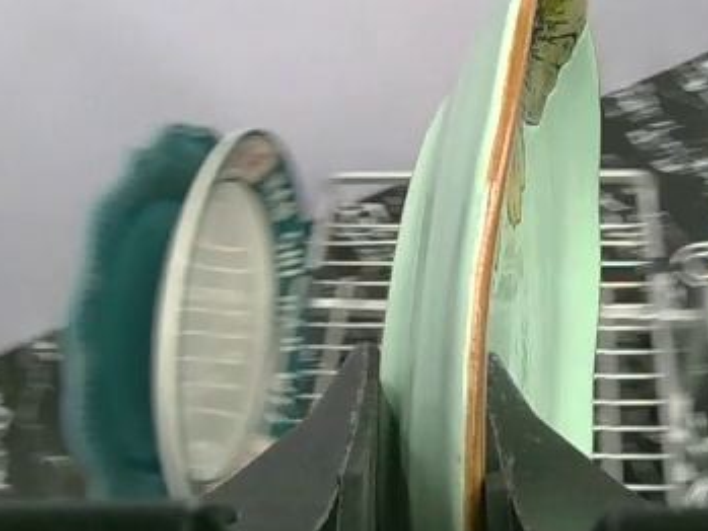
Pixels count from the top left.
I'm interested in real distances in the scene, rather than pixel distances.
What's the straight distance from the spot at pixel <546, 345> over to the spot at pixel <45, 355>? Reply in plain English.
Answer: distance from the spot at pixel <546, 345> to the spot at pixel <45, 355> is roughly 647 mm
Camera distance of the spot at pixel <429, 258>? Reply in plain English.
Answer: The camera's distance to the spot at pixel <429, 258> comes out to 113 mm.
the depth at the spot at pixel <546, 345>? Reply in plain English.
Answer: Looking through the camera, the spot at pixel <546, 345> is about 233 mm away.
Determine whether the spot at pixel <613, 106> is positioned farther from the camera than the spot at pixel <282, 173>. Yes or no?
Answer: yes
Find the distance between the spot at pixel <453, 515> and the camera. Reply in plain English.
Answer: The picture puts the spot at pixel <453, 515> at a depth of 99 mm.
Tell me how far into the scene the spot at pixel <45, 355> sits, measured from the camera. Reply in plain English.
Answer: The picture puts the spot at pixel <45, 355> at a depth of 777 mm.
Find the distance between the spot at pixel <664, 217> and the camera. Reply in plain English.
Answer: Looking through the camera, the spot at pixel <664, 217> is about 765 mm away.
